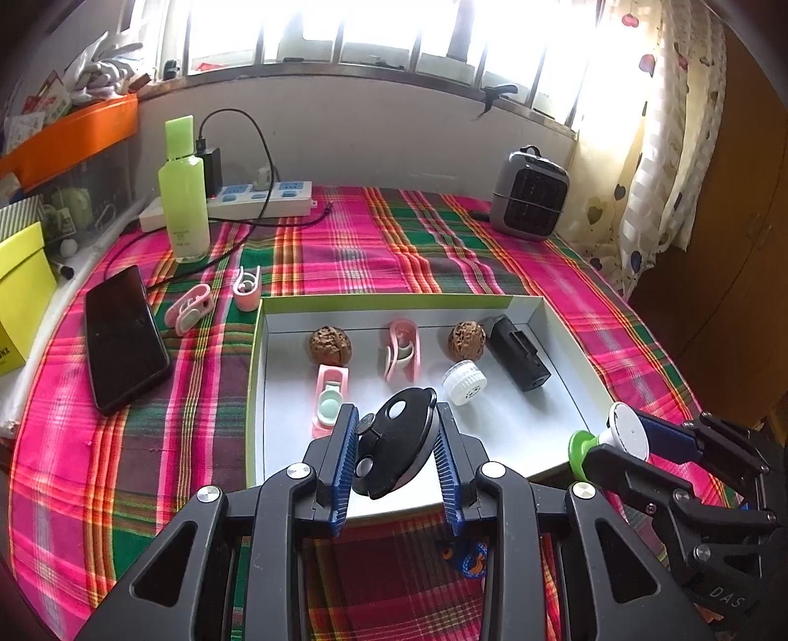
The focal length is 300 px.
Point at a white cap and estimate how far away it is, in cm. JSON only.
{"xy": [463, 381], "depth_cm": 18.6}
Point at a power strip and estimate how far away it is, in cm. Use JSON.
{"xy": [291, 198], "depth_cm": 34.2}
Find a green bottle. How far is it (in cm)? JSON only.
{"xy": [181, 179], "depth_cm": 20.5}
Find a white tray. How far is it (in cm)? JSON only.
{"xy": [523, 430], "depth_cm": 19.5}
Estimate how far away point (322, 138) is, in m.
0.451
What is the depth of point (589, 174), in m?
0.540
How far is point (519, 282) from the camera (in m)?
0.329
